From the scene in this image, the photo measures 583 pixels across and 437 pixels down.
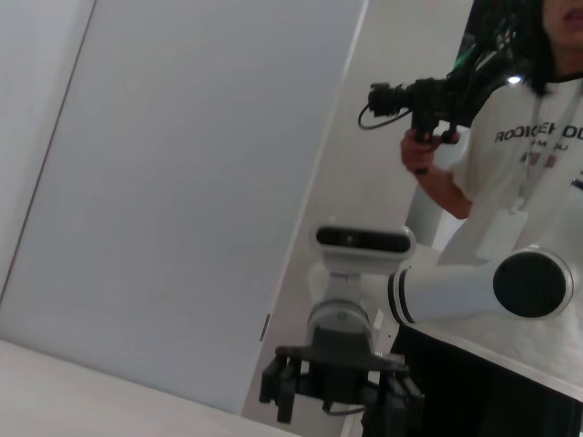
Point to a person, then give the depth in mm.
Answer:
[510,155], 1110 mm

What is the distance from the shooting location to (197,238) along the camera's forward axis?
841 mm

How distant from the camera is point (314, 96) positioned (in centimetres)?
82.9

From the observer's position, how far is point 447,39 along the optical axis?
1836 millimetres

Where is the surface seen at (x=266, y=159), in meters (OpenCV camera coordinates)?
(-0.028, -0.093, 0.834)

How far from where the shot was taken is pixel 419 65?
1.857 meters

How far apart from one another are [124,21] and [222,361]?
53.6 centimetres

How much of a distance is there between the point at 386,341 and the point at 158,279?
1.213 meters

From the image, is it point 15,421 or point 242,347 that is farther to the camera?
point 242,347

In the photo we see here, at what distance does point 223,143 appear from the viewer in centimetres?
83.3

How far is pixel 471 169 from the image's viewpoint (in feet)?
3.924

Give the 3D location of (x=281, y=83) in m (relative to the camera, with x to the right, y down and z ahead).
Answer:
(-0.006, -0.207, 0.829)

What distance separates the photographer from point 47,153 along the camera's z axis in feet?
2.751

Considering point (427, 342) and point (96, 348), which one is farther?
point (427, 342)

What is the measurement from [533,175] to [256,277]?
0.576 meters

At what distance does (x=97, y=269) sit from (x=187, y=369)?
0.206 metres

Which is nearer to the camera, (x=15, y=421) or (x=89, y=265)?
(x=15, y=421)

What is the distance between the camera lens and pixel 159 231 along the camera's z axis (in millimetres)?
841
